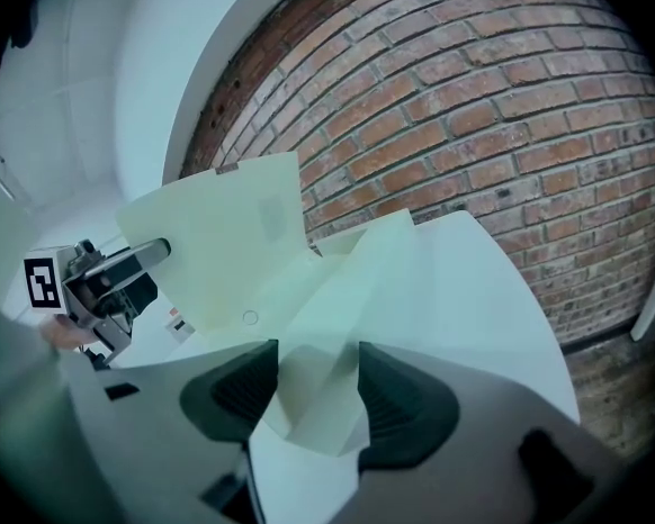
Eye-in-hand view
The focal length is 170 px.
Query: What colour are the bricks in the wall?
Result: Mostly reddish-brown
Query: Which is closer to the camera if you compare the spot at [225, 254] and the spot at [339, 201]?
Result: spot at [225, 254]
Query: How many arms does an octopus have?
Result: Eight arms
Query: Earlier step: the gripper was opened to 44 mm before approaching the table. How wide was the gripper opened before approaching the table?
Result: It was opened to 44 mm.
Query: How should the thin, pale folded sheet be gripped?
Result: Gently, so it doesn't crease or tear
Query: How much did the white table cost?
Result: The photo can't show what the table cost.
